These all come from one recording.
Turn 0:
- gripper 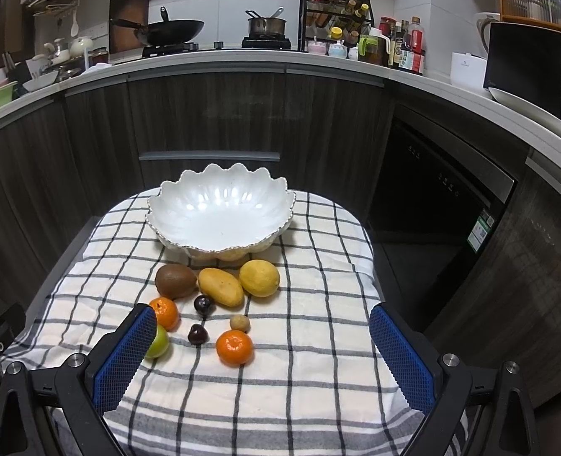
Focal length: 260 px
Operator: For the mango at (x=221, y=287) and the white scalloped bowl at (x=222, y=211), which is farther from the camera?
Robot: white scalloped bowl
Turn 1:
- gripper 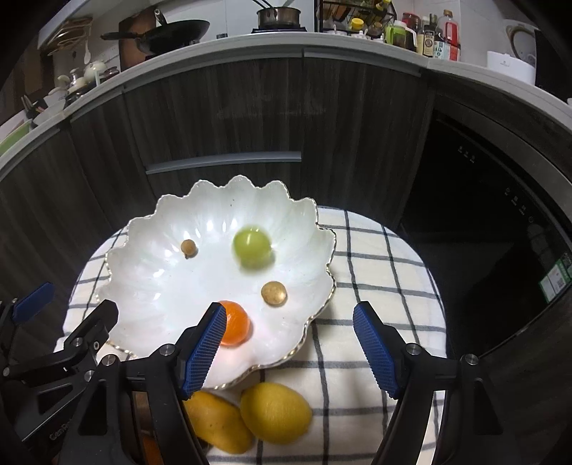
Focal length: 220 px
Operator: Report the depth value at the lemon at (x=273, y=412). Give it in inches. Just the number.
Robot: 5.2
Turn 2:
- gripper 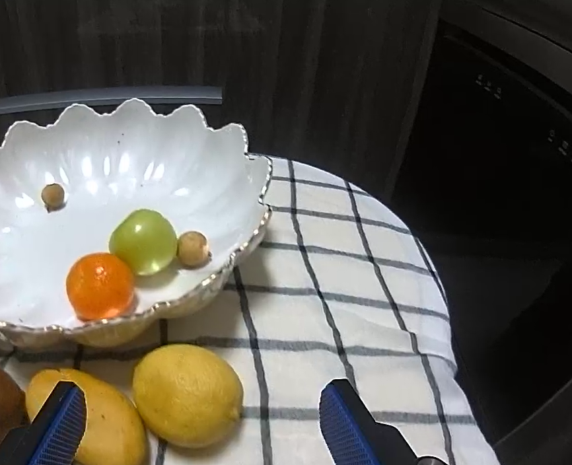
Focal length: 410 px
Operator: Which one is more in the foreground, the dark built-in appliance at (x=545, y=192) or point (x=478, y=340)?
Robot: dark built-in appliance at (x=545, y=192)
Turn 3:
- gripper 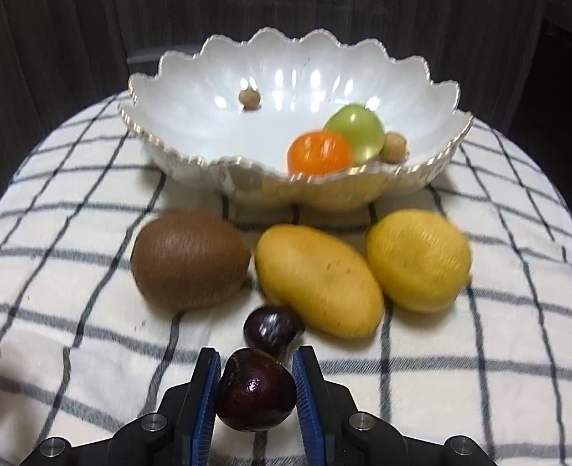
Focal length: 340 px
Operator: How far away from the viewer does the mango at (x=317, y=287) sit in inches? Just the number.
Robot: 6.5
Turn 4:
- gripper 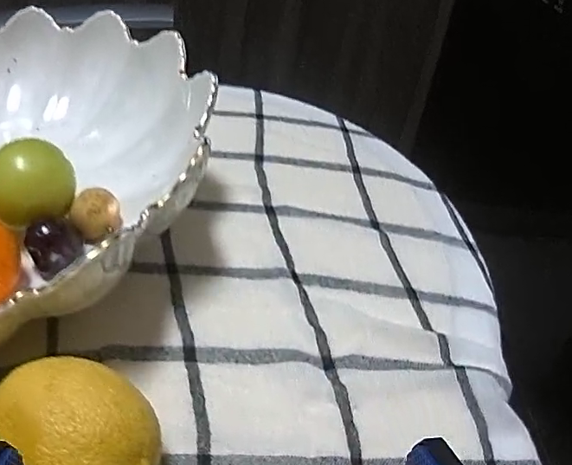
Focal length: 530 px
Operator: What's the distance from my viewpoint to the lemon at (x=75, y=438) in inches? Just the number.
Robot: 5.5
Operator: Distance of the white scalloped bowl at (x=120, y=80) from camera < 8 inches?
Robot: no
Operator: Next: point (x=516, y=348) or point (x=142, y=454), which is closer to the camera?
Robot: point (x=142, y=454)
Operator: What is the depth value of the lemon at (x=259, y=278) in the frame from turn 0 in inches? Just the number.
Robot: 14.2
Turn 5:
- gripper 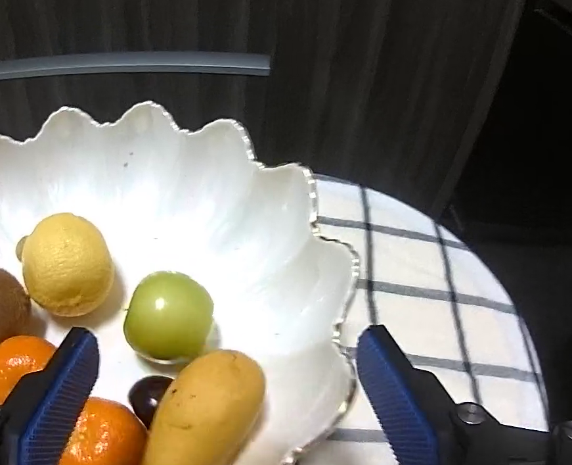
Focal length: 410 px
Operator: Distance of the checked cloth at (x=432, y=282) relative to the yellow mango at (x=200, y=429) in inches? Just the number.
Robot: 7.9
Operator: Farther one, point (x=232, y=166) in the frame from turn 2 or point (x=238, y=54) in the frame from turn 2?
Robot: point (x=238, y=54) in the frame from turn 2
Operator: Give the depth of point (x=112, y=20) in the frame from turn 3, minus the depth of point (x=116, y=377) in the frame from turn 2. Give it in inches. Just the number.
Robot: 16.7
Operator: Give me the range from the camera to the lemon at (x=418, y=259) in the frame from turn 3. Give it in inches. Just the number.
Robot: 6.4
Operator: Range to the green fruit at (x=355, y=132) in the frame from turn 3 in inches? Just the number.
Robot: 9.6
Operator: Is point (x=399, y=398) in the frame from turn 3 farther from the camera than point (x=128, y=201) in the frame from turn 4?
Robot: no
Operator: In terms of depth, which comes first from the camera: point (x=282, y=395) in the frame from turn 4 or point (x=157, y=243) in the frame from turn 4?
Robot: point (x=282, y=395) in the frame from turn 4
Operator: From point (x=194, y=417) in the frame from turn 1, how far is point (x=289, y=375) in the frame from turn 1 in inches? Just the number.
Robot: 4.1
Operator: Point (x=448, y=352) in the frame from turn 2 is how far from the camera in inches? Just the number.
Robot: 11.4
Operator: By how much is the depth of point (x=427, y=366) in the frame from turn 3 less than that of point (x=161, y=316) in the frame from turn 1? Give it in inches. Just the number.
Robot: 2.5
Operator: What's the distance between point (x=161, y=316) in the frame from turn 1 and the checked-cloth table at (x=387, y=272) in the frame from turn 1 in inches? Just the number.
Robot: 11.8
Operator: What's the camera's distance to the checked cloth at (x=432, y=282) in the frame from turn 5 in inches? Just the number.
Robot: 11.0
